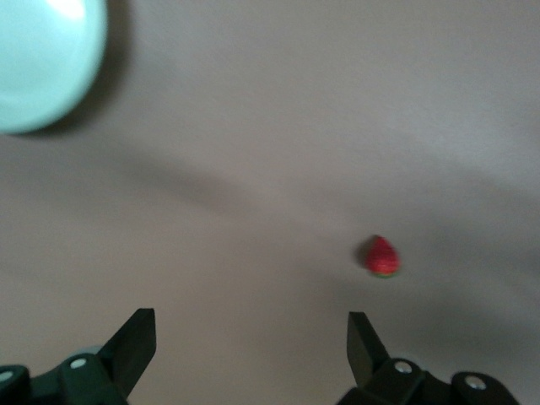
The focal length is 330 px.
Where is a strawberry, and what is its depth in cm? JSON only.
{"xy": [381, 257], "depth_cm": 30.5}
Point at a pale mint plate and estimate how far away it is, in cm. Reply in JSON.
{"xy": [51, 38], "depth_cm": 26.7}
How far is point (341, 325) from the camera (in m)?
0.35
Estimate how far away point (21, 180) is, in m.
0.31
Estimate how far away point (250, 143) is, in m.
0.30
